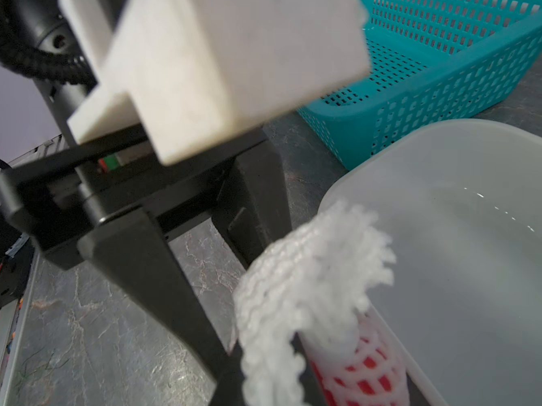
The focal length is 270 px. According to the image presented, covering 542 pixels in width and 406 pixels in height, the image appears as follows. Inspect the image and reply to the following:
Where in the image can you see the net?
(307,283)

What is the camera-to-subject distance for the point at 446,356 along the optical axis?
182mm

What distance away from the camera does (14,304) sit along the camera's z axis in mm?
339

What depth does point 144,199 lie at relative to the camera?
86mm

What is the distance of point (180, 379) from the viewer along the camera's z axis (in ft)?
0.747

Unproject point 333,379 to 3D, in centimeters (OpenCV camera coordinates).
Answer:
(1.6, 4.3, 7.3)

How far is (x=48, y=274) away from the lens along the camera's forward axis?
0.349m

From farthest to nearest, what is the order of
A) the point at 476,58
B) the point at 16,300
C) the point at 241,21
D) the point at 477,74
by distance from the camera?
the point at 16,300 → the point at 477,74 → the point at 476,58 → the point at 241,21

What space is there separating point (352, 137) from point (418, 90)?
0.057m

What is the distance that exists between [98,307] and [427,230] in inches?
13.13

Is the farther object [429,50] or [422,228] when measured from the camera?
[429,50]

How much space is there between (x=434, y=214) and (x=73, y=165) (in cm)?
25.3

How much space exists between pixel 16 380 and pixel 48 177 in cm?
31.8

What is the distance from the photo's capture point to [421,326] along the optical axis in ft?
0.640

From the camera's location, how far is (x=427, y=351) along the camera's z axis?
186mm

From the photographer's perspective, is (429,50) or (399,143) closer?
(399,143)

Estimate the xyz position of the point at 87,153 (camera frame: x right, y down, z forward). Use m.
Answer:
(-0.058, -0.015, 0.085)

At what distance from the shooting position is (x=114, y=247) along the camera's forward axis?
78 mm
